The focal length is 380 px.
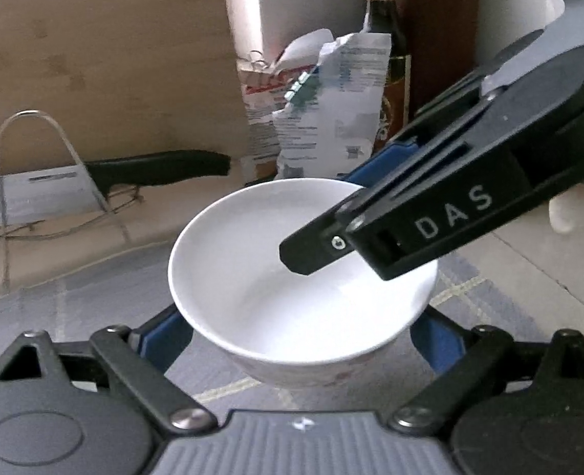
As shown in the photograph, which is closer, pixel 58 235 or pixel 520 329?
pixel 520 329

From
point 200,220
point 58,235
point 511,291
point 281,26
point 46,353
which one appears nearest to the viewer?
point 46,353

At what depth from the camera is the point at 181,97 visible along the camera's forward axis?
31.7 cm

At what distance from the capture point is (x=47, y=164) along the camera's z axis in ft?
0.91

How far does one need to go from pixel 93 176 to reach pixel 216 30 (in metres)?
0.17

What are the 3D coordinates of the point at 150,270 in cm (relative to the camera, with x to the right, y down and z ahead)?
(-12.0, 2.9, 30.6)

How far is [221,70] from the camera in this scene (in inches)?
12.76

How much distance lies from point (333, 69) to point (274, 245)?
22.1 cm

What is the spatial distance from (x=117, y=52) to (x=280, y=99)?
0.604ft

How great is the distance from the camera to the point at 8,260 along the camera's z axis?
32.5 cm

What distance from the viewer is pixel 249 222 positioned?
0.640ft

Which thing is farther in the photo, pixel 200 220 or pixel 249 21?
pixel 249 21

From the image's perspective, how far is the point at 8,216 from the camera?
277 millimetres

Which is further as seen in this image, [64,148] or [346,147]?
[346,147]

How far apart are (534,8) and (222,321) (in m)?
0.43

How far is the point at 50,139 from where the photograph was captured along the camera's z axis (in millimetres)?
273

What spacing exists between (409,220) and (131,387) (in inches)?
2.85

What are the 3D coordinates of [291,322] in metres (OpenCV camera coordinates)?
(0.000, 0.040, 0.175)

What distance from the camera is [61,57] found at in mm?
262

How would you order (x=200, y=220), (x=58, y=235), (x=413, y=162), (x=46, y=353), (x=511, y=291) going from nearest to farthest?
(x=46, y=353) → (x=413, y=162) → (x=200, y=220) → (x=511, y=291) → (x=58, y=235)

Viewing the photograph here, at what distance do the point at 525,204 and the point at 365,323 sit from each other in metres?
0.11

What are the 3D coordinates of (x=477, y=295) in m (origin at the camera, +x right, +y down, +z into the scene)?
(0.139, 0.045, 0.260)

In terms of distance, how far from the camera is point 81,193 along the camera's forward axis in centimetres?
29.6
